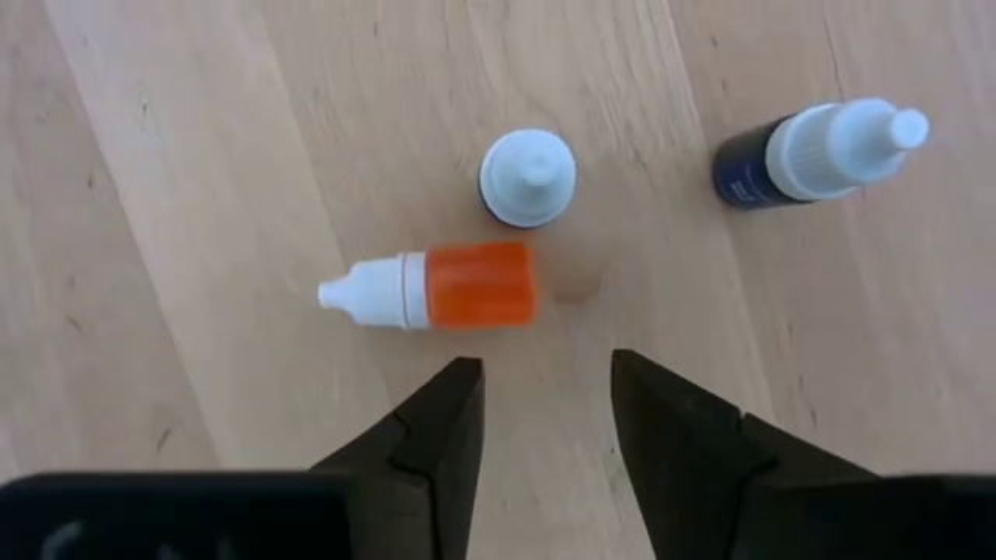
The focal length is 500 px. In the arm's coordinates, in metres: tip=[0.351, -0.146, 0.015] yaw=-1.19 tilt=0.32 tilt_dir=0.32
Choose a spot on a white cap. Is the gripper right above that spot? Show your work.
White cap: pixel (528, 175)
Spot straight below the gripper: (541, 356)
Offset right in the image ≈ -0.007 m
Offset up in the image ≈ 0.036 m
Image right, in the arm's axes = (cos(yaw), sin(yaw)) = (cos(-1.19), sin(-1.19)) = (0.372, -0.928)
Image up, in the arm's axes = (-sin(yaw), cos(yaw)) = (0.928, 0.372)
Move = offset right × image right + offset up × image up = -0.007 × (0.372, -0.928) + 0.036 × (0.928, 0.372) = (0.031, 0.020) m
New position = tip + move = (0.351, -0.146) + (0.031, 0.020) = (0.382, -0.126) m
Length of the move = √(0.031² + 0.020²) = 0.037 m
Lined up (within 0.02 m)? 0.037 ≥ 0.02, so no
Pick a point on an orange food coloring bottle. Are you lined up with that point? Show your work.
Orange food coloring bottle: pixel (444, 288)
Spot straight below the gripper: (541, 356)
Offset right in the image ≈ -0.022 m
Offset up in the image ≈ 0.017 m
Image right, in the arm's axes = (cos(yaw), sin(yaw)) = (cos(-1.19), sin(-1.19)) = (0.372, -0.928)
Image up, in the arm's axes = (-sin(yaw), cos(yaw)) = (0.928, 0.372)
Move = offset right × image right + offset up × image up = -0.022 × (0.372, -0.928) + 0.017 × (0.928, 0.372) = (0.008, 0.027) m
New position = tip + move = (0.351, -0.146) + (0.008, 0.027) = (0.359, -0.119) m
Length of the move = √(0.008² + 0.027²) = 0.028 m
Lined up (within 0.02 m)? 0.028 ≥ 0.02, so no
